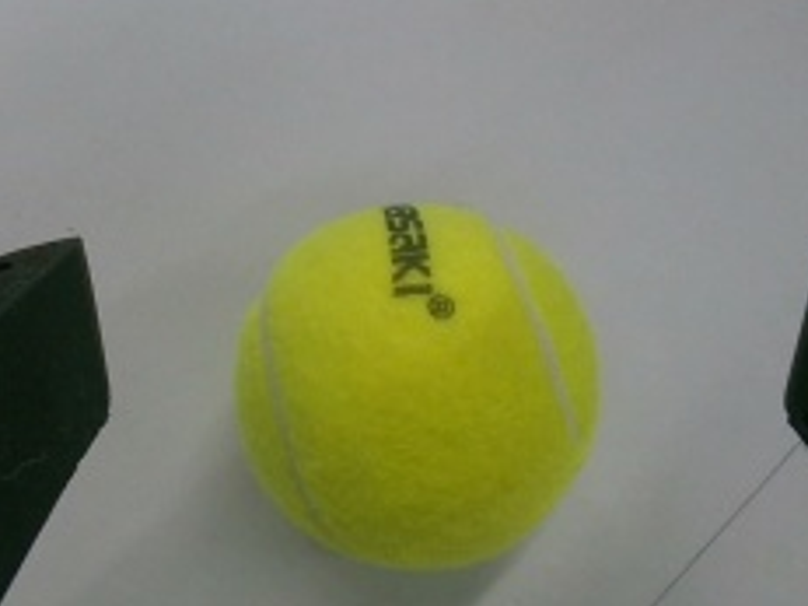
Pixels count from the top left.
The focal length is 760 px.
Question: Let's figure out how wide the tennis ball located at 417,383 is. Use inches. A rough figure will do. Leave out the unit.
Answer: 2

